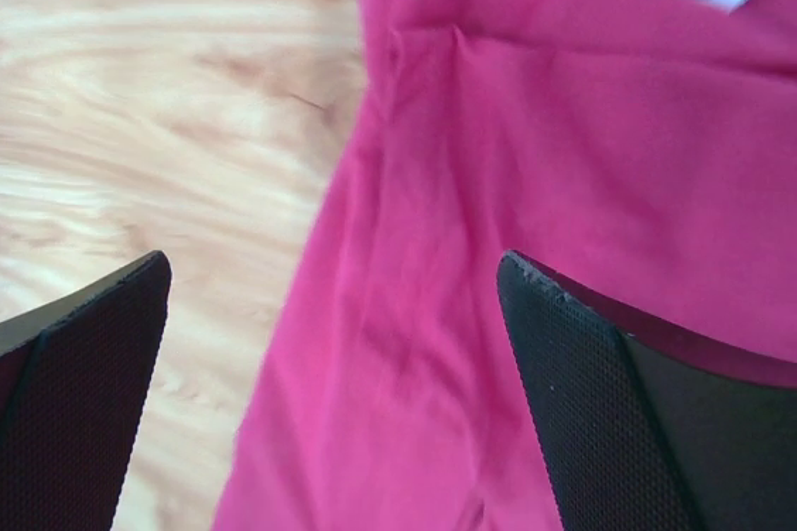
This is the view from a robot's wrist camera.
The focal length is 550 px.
Would the pink t-shirt located at x=565, y=112 be right of centre in a horizontally flipped copy of this image?
=> no
If this photo were rotated a quarter turn clockwise, which part would the pink t-shirt located at x=565, y=112 end up in, top or bottom?
=> bottom
